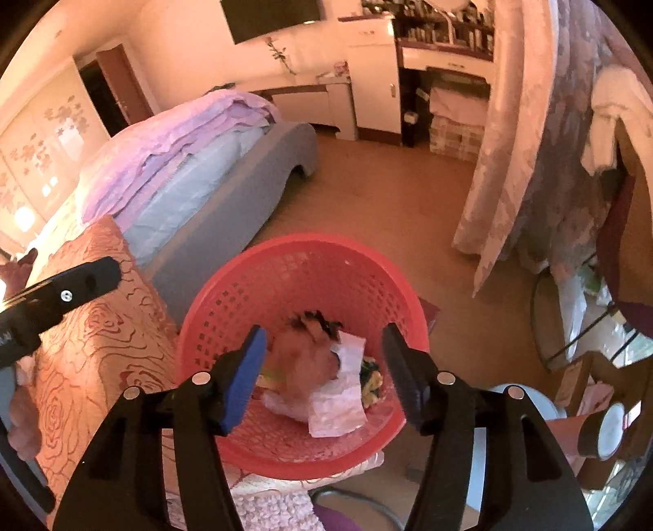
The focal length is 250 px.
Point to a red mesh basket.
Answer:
[306, 278]

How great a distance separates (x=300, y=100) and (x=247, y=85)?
2.800 feet

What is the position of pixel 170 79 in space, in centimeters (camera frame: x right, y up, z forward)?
(-211.7, 260.7, 221.1)

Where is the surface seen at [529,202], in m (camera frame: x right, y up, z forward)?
(0.576, 0.186, 0.511)

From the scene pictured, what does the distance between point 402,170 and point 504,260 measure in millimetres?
668

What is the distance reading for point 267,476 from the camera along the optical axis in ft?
0.398

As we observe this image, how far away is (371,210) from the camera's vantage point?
1023 millimetres

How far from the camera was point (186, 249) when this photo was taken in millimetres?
773

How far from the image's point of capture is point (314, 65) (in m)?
1.413

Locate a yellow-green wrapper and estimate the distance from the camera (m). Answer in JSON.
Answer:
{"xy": [372, 384], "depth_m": 0.254}

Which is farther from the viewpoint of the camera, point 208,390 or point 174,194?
point 174,194

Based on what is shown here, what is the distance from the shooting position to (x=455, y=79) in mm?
957

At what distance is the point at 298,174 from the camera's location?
1215 mm

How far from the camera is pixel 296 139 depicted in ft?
3.334

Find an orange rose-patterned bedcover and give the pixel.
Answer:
(94, 347)

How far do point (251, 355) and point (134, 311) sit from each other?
24.7 cm

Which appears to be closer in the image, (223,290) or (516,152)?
(223,290)

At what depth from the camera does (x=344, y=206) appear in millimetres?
1063

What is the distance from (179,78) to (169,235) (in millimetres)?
3030

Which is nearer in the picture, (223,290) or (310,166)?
(223,290)
